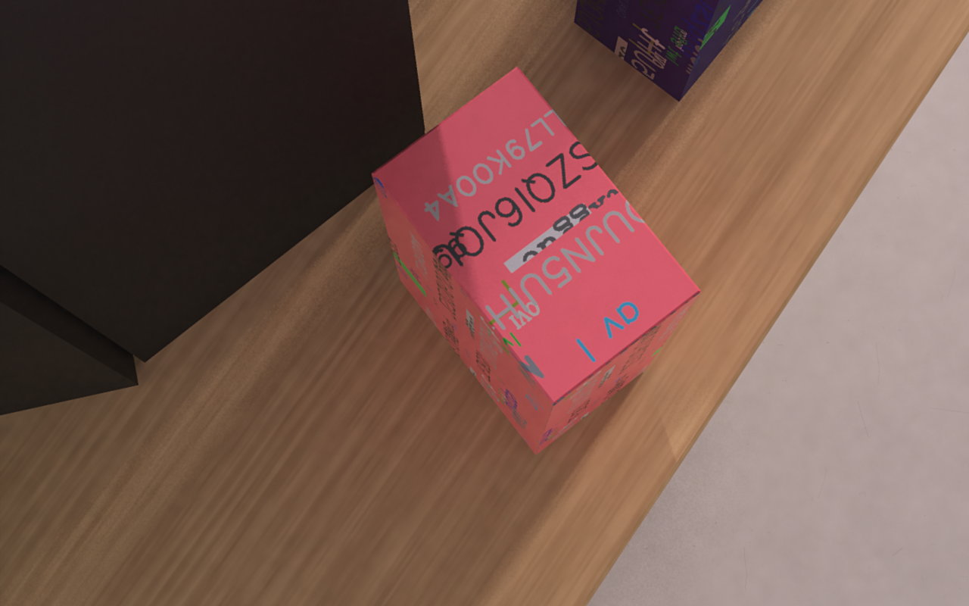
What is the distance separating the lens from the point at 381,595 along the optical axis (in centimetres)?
61.3

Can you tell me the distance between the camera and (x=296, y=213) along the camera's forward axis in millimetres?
605

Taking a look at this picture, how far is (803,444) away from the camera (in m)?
1.526

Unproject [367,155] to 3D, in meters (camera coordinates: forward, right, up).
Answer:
(0.608, -0.049, 0.062)

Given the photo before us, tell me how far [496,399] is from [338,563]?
3.81 inches

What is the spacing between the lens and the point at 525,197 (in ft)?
1.553

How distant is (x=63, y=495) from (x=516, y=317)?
0.846 feet

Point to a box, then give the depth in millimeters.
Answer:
(529, 259), 469 millimeters

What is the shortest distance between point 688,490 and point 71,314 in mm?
1064

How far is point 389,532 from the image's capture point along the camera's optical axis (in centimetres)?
61.8

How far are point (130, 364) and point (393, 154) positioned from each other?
14.4 centimetres

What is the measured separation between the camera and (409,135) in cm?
62.6

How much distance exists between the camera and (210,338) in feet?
2.082

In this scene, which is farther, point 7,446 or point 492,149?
point 7,446

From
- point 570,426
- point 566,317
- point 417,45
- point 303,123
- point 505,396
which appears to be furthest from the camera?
point 417,45

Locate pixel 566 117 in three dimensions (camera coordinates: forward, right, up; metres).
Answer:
(0.654, 0.037, 0.084)

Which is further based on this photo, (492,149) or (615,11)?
(615,11)

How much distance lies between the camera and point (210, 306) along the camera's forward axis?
63.1 cm
